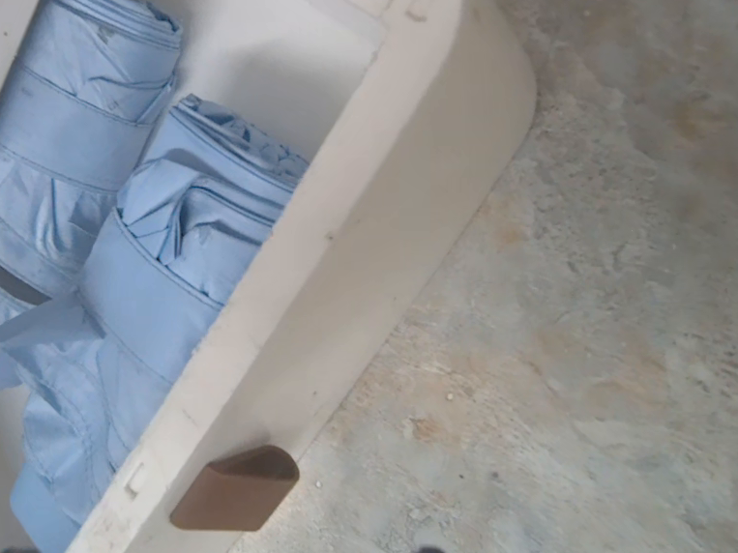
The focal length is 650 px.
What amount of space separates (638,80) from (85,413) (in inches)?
7.43

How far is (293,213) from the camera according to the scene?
5.59 inches

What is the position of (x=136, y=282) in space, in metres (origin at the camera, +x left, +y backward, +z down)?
(0.071, -0.188, 0.002)

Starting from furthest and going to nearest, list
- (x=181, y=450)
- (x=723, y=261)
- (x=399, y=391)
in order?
(x=399, y=391), (x=723, y=261), (x=181, y=450)

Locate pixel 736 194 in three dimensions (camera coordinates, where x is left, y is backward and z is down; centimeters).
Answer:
(-8.5, -18.2, -2.0)

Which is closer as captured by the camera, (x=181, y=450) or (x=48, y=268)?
(x=181, y=450)

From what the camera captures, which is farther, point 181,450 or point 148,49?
point 148,49

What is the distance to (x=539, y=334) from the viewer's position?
0.654 feet

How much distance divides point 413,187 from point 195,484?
0.09 meters

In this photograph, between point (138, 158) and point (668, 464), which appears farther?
point (138, 158)

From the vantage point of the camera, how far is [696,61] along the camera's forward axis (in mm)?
184

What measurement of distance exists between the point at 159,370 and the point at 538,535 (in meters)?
0.11

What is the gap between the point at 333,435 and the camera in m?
0.22

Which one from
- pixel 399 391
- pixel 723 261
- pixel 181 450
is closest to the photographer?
pixel 181 450

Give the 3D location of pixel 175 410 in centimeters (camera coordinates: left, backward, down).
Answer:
(4.8, -15.5, 3.0)

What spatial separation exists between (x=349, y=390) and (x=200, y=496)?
0.07 metres

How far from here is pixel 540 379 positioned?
0.20m

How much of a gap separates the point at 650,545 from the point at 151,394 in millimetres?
134

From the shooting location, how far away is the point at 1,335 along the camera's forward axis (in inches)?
7.59

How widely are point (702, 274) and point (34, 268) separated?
0.664 feet

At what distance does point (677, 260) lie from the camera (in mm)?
187

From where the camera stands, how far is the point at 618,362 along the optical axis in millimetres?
192

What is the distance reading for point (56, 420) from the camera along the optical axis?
21.8 centimetres
